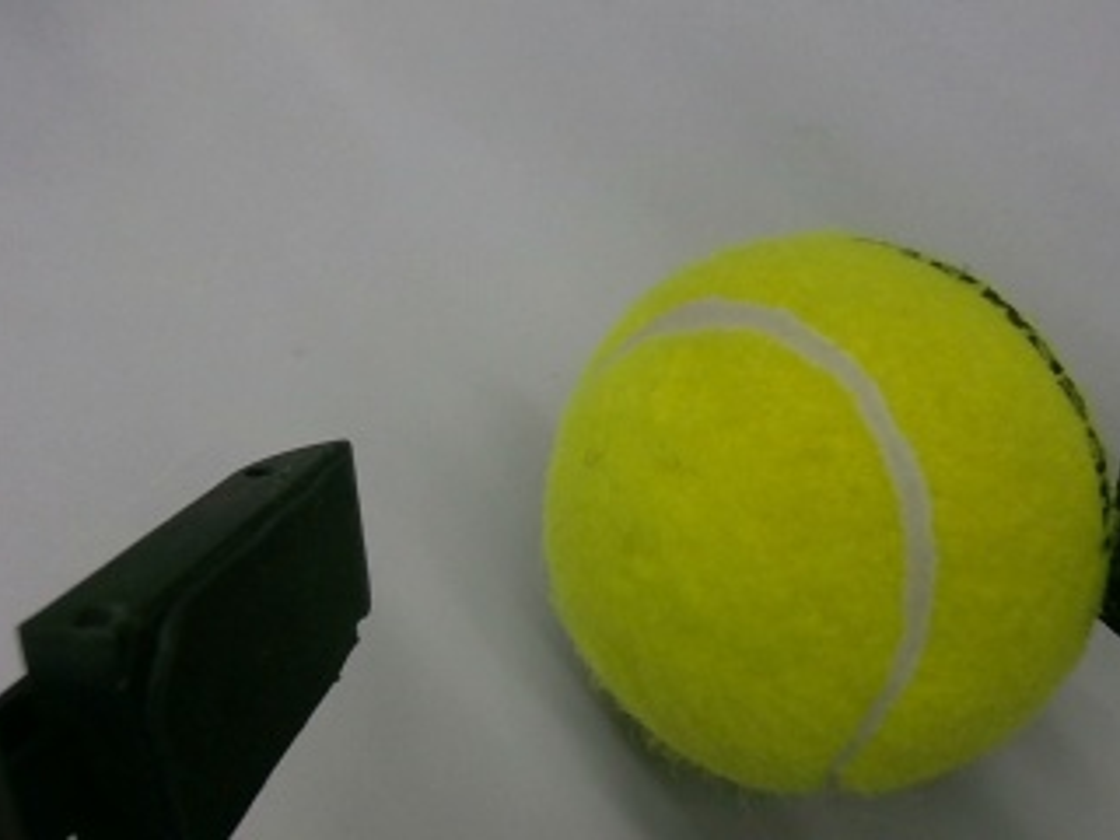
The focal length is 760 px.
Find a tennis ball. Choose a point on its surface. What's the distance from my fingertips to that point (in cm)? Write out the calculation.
Where the fingertips would meet: at (727, 463), depth ≈ 11.2 cm
Tennis ball: at (824, 488), depth ≈ 6.6 cm
Forward = object depth − fingertip depth = 6.6 − 11.2 = -4.6 cm
Right of the fingertips ≈ 0.5 cm
Down from the fingertips ≈ -0.1 cm
Total distance = √(forward² + right² + down²) = √((-4.6)² + 0.5² + (-0.1)²) = 4.6 cm
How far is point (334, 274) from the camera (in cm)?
14.8
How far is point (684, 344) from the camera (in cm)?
7.5
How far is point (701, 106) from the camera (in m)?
0.152
